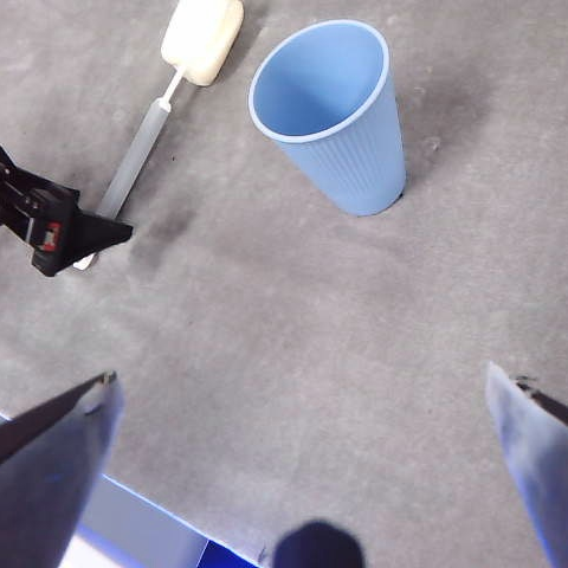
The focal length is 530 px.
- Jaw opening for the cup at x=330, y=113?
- Approx. 8.1 centimetres.
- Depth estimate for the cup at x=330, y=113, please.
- Approx. 36.5 centimetres.
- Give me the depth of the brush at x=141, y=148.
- Approx. 47.9 centimetres.
